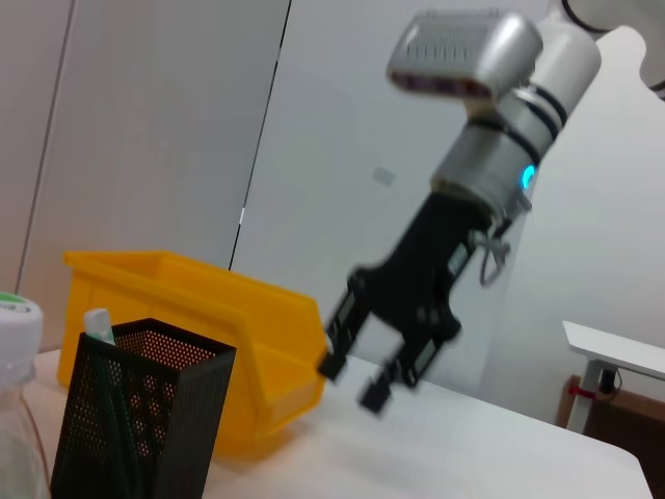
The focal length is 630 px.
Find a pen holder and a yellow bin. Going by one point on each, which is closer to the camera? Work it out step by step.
Pen holder: at (147, 395), depth ≈ 36.7 cm
Yellow bin: at (271, 322), depth ≈ 61.3 cm
Compare the depths: 36.7 < 61.3
Closer to the camera: pen holder
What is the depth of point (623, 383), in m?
2.661
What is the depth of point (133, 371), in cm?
36.8
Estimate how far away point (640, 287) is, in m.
2.520
